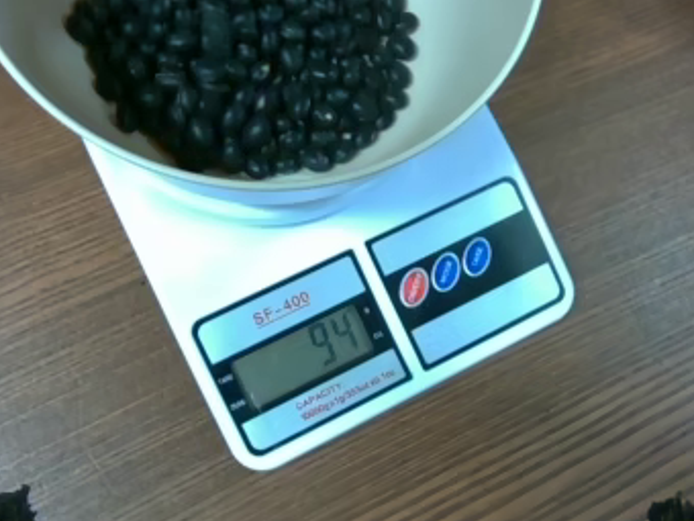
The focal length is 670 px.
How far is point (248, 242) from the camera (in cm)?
25.3
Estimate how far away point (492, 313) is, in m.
0.27
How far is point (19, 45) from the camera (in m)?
0.19
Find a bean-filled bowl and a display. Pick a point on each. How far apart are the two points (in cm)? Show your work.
Bean-filled bowl: at (170, 33), depth ≈ 22.9 cm
Display: at (329, 342), depth ≈ 25.6 cm
Offset across the image ≈ 12.1 cm
Depth offset = 25.6 − 22.9 = 2.7 cm
Total distance = √(offset across the image² + depth offset²) = √(12.1² + 2.7²) = 12.4 cm
